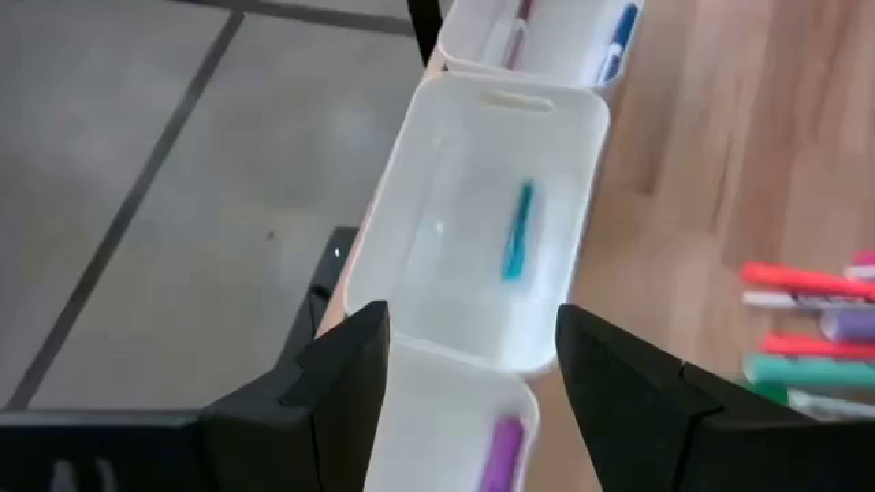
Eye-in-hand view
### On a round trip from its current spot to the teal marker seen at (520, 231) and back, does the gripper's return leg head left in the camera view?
Yes.

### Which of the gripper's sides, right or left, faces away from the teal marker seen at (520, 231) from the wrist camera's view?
Left.

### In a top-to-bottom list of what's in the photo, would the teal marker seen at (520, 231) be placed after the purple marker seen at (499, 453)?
No.

